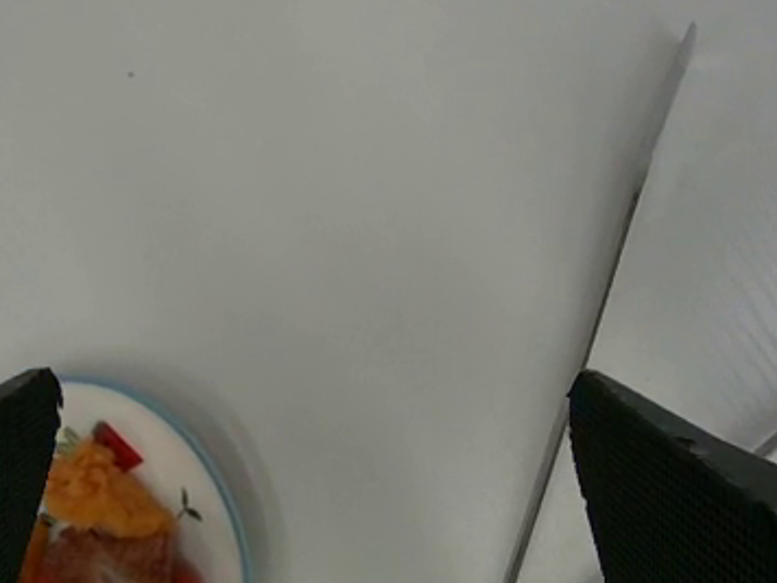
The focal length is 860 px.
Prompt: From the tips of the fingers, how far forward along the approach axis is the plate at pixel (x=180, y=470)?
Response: 11.7 cm.

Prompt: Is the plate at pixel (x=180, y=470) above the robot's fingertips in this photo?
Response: No.

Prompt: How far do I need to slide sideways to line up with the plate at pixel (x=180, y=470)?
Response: Left by 6.9 cm.

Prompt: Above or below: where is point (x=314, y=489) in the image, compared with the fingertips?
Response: Below.

